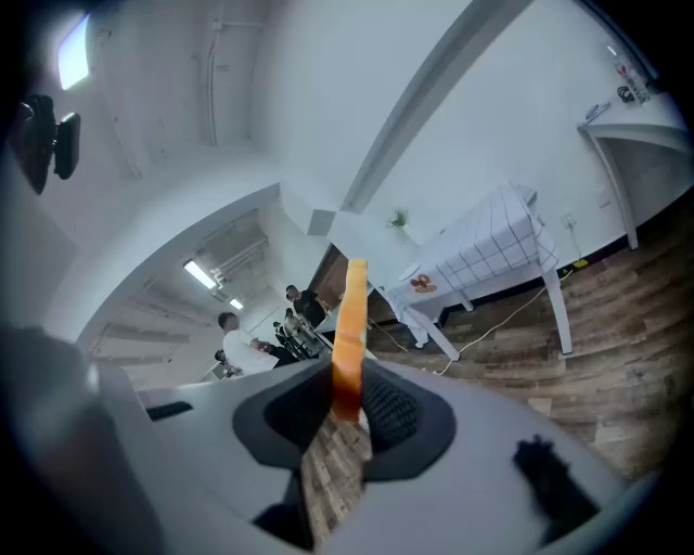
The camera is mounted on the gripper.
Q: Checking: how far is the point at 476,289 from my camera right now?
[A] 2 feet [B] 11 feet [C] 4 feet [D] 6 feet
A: C
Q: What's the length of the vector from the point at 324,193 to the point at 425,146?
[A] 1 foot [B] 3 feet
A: B
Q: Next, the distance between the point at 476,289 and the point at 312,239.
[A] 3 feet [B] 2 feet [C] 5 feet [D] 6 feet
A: D
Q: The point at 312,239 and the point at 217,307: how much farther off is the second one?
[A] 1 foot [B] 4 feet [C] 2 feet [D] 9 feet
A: D
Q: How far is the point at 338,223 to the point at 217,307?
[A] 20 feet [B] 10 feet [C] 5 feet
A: A
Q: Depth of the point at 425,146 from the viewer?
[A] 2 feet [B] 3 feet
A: B
